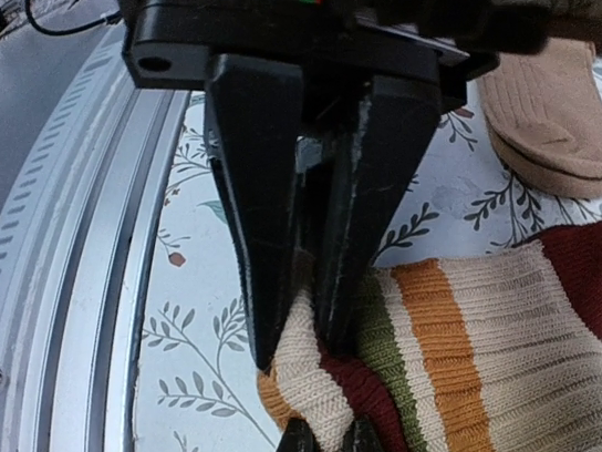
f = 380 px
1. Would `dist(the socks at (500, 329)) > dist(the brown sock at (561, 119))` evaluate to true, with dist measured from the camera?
No
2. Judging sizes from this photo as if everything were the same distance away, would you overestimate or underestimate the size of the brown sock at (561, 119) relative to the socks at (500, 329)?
Underestimate
